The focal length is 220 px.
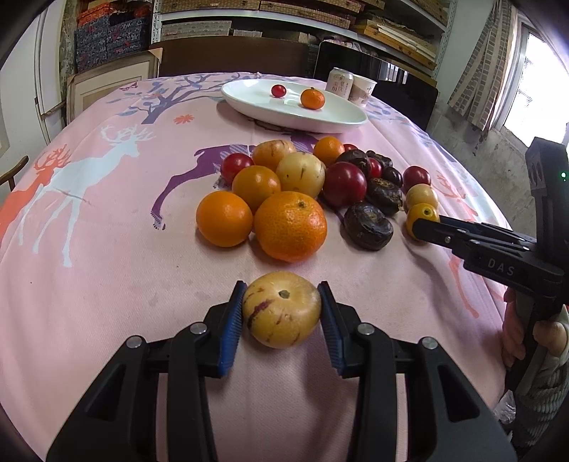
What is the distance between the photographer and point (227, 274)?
0.441 ft

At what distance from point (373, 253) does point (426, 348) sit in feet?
0.365

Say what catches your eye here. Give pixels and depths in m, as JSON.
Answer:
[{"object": "pink tablecloth", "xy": [107, 270], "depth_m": 0.115}, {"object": "pale purple-streaked fruit", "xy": [282, 308], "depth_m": 0.094}]

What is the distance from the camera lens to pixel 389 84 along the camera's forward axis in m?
1.019

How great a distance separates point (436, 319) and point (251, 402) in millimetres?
145

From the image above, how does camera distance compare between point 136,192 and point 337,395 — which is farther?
point 136,192

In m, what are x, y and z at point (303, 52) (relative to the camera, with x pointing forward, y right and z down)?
(0.915, 0.126, -1.032)

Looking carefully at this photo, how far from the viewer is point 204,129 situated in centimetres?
25.6

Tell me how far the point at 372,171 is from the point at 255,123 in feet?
0.585

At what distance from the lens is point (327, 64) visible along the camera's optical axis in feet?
3.023

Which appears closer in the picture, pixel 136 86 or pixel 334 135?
pixel 334 135

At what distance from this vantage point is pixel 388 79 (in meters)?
0.995

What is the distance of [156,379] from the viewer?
62mm

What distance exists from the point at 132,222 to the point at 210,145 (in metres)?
0.133

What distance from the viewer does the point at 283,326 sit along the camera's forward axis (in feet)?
0.301

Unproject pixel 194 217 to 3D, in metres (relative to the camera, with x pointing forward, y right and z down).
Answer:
(0.160, -0.067, -0.013)

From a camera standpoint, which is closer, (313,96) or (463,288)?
(463,288)

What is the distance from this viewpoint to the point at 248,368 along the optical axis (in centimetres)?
9.9
